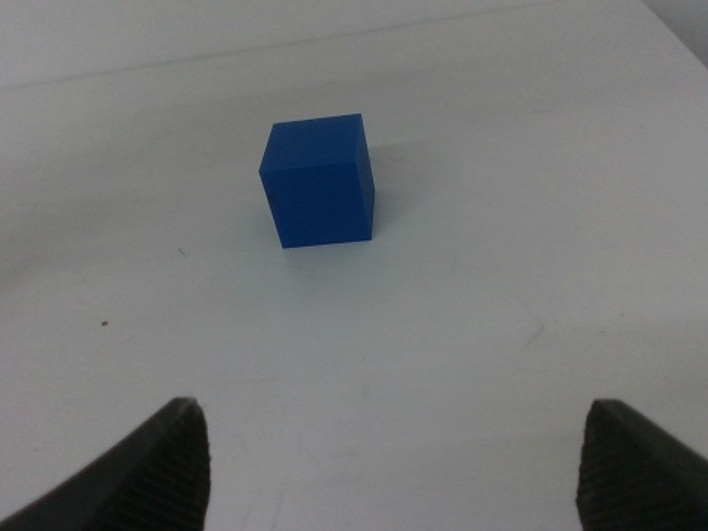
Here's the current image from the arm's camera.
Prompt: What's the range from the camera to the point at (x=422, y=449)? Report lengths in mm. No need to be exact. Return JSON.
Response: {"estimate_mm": 253}

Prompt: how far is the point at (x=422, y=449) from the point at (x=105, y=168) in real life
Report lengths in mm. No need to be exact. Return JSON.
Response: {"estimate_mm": 339}

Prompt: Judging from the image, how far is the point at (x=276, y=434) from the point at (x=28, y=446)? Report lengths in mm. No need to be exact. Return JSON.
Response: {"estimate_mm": 111}

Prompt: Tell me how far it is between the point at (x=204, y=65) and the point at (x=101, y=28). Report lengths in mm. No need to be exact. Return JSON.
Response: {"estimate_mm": 99}

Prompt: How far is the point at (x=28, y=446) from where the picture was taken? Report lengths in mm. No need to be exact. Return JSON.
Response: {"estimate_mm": 288}

